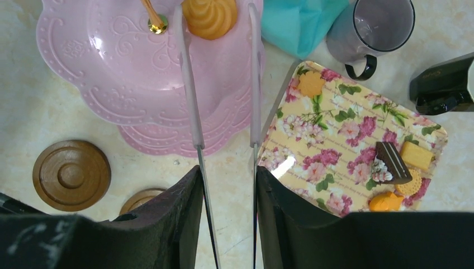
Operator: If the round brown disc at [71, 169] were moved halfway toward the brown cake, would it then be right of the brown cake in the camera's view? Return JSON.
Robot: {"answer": "no"}
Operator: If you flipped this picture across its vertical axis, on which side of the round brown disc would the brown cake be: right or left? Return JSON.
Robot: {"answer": "left"}
